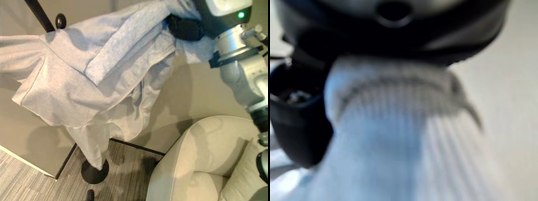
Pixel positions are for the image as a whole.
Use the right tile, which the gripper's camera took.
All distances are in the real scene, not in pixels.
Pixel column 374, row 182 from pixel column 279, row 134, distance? about 0.049 meters
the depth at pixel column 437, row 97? about 0.061 meters
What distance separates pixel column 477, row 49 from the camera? about 0.063 meters
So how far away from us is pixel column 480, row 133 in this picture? about 0.088 meters
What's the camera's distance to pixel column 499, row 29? about 0.060 meters
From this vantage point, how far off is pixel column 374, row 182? about 0.042 meters
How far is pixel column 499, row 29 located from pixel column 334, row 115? about 0.086 meters
